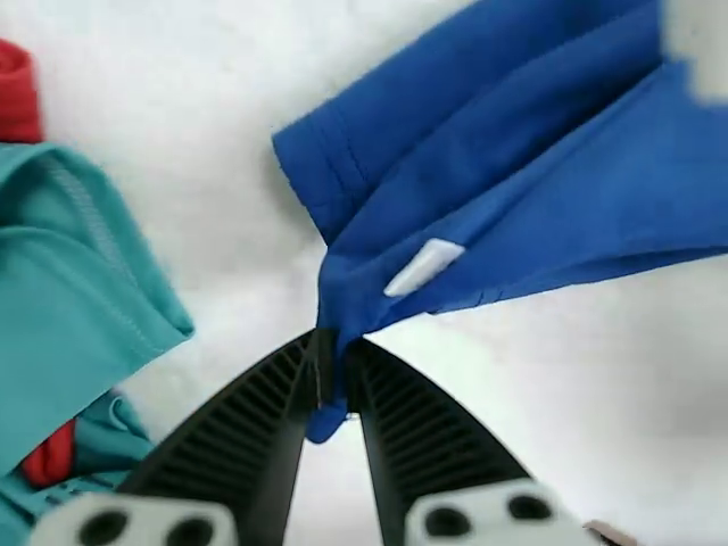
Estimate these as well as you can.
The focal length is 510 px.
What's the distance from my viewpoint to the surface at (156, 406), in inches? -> 8.3 in.
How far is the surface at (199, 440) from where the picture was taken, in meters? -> 0.091 m.
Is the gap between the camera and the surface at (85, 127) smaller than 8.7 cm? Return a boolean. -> False
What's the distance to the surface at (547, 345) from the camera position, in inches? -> 8.0 in.
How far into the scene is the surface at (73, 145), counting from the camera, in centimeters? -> 16.6 cm.
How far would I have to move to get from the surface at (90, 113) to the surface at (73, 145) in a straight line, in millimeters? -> 12 mm.
